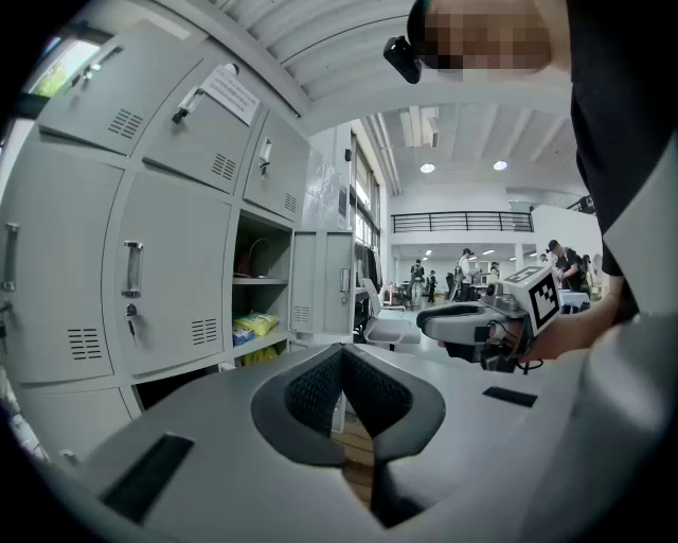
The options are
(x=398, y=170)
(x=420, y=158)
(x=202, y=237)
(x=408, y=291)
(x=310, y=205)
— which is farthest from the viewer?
(x=398, y=170)

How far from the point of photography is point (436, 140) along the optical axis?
3230 millimetres

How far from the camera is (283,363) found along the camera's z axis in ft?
0.259

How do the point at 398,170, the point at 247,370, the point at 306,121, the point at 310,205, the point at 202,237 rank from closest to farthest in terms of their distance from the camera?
1. the point at 247,370
2. the point at 202,237
3. the point at 310,205
4. the point at 306,121
5. the point at 398,170

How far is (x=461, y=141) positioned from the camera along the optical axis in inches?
130.82

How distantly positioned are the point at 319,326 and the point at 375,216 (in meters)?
4.941

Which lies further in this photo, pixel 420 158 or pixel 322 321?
pixel 420 158

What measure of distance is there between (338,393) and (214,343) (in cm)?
44.1

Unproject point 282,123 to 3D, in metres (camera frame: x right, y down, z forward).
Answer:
(-0.244, -0.617, 0.520)

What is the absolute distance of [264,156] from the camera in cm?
46.8

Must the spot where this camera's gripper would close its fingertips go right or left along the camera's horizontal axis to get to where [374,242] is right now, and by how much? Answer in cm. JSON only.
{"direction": "right", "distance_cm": 107.8}

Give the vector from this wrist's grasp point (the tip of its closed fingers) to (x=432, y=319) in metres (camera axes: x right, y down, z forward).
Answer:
(0.100, 0.006, 0.056)

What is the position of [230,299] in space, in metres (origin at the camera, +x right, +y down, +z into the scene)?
(-0.315, 0.089, 0.406)

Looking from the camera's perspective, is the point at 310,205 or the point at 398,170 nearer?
the point at 310,205

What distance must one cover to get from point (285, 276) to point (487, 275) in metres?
4.555

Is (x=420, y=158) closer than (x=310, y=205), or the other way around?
(x=310, y=205)

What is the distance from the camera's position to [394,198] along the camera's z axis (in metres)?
5.584

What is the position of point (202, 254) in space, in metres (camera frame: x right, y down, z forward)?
(-0.345, -0.037, 0.331)

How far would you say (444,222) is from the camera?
4.908m

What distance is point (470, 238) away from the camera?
4554 millimetres

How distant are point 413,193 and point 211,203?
6.399 meters

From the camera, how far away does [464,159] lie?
13.124 ft

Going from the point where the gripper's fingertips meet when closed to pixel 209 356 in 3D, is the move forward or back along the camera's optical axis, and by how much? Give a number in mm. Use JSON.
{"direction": "forward", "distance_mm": 218}

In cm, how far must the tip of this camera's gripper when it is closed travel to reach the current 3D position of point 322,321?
54.5

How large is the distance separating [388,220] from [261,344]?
17.817 ft

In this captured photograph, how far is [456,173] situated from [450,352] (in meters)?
7.127

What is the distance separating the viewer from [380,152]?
4.059 m
